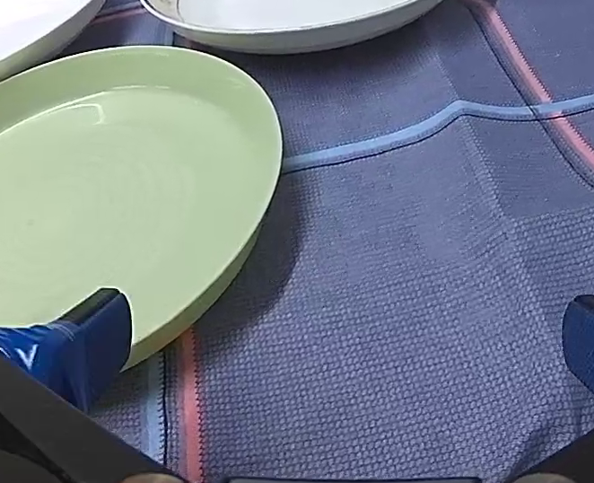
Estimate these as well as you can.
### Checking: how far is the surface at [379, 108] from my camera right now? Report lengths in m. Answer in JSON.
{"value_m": 0.257}

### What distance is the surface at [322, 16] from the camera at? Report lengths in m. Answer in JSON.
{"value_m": 0.315}

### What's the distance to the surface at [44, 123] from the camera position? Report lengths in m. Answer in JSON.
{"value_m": 0.285}

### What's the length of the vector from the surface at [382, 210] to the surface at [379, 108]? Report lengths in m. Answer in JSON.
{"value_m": 0.057}

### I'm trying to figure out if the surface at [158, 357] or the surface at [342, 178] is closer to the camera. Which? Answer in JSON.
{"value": "surface at [158, 357]"}

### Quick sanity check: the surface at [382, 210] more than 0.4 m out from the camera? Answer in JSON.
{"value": false}

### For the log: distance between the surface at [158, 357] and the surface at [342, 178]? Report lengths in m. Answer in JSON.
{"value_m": 0.090}

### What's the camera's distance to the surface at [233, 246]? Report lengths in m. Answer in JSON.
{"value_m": 0.200}

